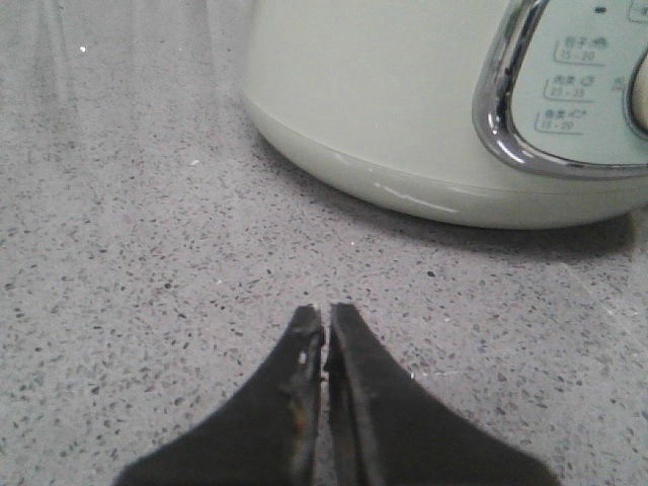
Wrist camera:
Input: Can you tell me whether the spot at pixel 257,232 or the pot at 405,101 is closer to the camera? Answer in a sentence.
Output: Looking at the spot at pixel 257,232 and the pot at 405,101, the camera sits closer to the pot at 405,101.
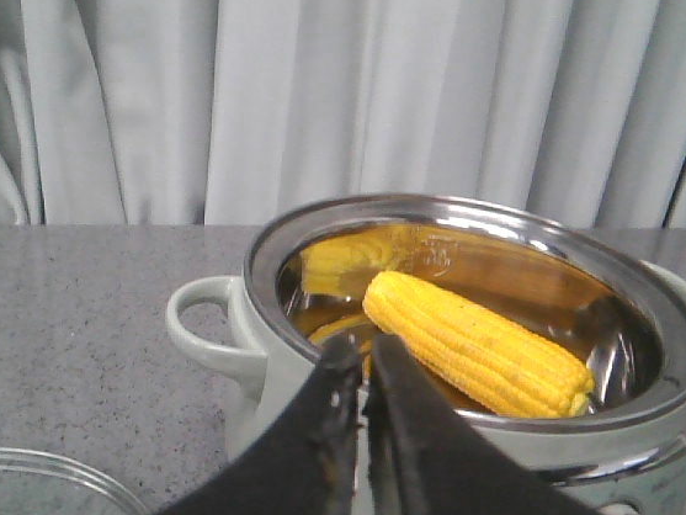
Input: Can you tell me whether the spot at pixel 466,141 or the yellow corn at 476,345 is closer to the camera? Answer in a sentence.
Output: Looking at the spot at pixel 466,141 and the yellow corn at 476,345, the camera sits closer to the yellow corn at 476,345.
